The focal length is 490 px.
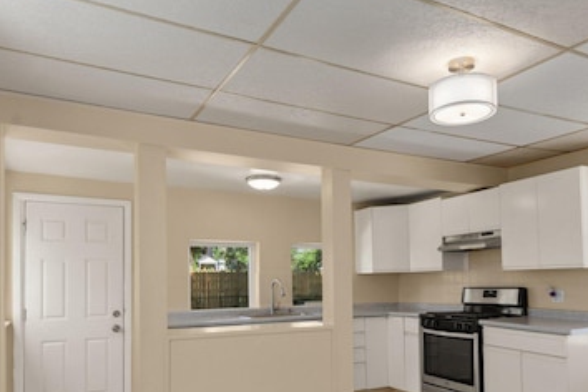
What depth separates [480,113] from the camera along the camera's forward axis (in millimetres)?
2355

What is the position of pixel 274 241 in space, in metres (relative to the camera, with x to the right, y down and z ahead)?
(-0.22, 0.56, 5.85)

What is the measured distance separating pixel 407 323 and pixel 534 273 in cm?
139

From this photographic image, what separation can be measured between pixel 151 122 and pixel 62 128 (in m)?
0.52

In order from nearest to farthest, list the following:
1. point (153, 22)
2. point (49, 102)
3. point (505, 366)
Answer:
point (153, 22) < point (49, 102) < point (505, 366)

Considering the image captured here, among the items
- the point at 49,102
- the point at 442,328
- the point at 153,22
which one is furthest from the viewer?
the point at 442,328

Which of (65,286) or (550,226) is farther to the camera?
(65,286)

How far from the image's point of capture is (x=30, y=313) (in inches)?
174

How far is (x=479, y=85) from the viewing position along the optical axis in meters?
2.28

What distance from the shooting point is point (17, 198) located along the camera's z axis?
14.9ft

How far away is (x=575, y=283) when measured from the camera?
3.92 meters

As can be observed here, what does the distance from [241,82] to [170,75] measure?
1.18 ft

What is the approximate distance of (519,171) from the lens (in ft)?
15.0

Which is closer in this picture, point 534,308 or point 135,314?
point 135,314

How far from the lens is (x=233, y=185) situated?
533 cm

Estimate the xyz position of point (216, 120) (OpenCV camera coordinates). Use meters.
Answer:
(-0.50, -0.48, 3.34)

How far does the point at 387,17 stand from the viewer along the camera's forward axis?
2025mm

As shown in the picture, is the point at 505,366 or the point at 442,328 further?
the point at 442,328

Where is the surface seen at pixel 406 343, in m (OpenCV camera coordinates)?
(1.19, 1.57, 5.02)

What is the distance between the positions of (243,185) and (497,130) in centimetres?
272

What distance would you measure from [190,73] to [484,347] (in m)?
3.21

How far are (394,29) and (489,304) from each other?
339 cm

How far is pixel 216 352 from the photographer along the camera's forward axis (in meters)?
3.25
